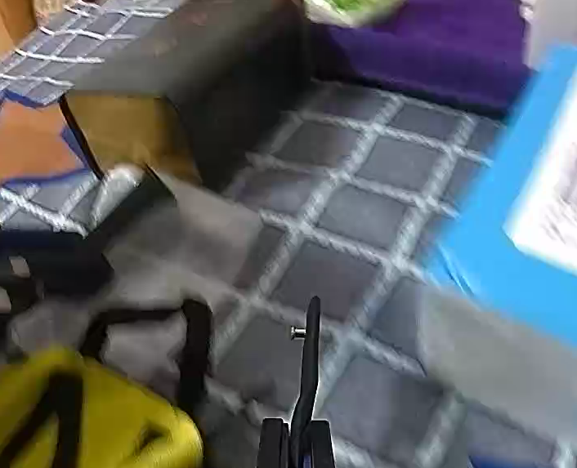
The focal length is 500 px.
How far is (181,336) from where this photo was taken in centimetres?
18.6

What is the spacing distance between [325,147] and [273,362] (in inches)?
4.76

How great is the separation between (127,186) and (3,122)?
8.08 inches

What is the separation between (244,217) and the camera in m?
0.220

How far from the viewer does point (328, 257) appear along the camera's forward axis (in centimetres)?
20.2

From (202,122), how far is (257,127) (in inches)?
1.78

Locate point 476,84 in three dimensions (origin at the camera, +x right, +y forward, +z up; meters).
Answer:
(0.095, 0.239, 0.079)

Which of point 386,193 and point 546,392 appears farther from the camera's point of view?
point 386,193

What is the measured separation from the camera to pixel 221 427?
0.158 metres

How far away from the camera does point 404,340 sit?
17.0 cm

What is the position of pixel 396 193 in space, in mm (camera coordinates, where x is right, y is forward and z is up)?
(48, 220, 18)

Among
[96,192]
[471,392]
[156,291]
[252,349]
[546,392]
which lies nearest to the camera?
[546,392]

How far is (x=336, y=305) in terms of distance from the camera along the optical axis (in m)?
0.185

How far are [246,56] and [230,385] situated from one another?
15.0 cm

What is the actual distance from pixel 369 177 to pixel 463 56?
8.2 centimetres

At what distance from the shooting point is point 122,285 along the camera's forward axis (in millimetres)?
210

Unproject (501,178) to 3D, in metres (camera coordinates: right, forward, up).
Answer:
(0.063, 0.142, 0.018)

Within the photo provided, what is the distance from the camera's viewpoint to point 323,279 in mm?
195

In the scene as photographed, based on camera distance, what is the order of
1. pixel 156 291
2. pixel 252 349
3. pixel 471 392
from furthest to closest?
pixel 156 291
pixel 252 349
pixel 471 392

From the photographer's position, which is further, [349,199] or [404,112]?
[404,112]

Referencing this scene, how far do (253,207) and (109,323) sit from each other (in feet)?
0.269

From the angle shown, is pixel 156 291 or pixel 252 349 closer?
pixel 252 349

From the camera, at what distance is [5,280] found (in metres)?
0.156
